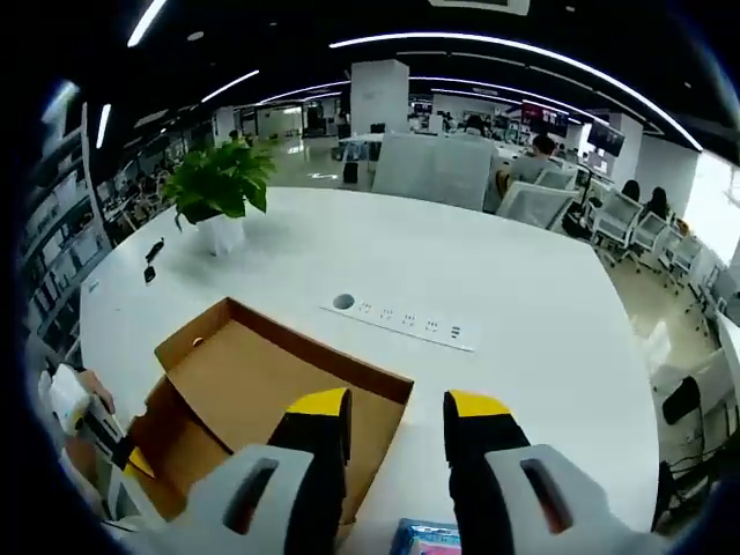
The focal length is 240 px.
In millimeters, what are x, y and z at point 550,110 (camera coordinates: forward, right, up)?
(1912, 1978, 2103)

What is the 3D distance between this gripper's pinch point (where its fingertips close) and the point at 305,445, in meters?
0.077

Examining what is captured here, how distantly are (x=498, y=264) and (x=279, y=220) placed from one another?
70.2 centimetres

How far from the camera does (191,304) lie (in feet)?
1.413

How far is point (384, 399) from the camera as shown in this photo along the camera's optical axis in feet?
0.826

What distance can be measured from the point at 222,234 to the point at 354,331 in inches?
19.04

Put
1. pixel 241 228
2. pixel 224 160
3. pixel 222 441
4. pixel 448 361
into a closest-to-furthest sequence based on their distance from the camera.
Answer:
pixel 222 441, pixel 448 361, pixel 224 160, pixel 241 228

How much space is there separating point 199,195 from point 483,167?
939 mm

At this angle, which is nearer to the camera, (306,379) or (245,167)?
(306,379)

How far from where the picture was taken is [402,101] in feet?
12.561

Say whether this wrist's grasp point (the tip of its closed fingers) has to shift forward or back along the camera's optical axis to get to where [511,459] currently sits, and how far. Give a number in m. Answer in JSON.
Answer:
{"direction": "back", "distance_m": 0.079}

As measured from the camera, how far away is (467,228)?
28.31 inches

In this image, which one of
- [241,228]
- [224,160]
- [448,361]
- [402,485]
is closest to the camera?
[402,485]

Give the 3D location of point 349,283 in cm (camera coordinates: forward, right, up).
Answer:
(50.3, -8.2, -0.4)

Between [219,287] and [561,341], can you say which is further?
[219,287]

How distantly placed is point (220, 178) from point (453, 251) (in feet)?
2.065

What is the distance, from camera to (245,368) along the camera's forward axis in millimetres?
255

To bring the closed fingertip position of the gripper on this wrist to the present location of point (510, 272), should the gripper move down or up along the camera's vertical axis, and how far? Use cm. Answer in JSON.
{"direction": "up", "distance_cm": 7.9}

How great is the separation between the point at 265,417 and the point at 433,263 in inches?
18.53

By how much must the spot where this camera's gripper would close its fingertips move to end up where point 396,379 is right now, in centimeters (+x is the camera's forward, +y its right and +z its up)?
(11.3, -0.4, -4.7)

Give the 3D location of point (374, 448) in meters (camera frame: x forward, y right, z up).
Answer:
(0.201, -0.015, -0.165)

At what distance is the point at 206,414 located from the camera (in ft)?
0.603

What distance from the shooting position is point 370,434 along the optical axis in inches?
8.43

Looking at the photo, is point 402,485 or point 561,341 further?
point 561,341

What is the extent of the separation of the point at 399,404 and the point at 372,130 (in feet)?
16.948

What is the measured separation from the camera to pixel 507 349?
372 millimetres

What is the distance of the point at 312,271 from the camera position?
53.4cm
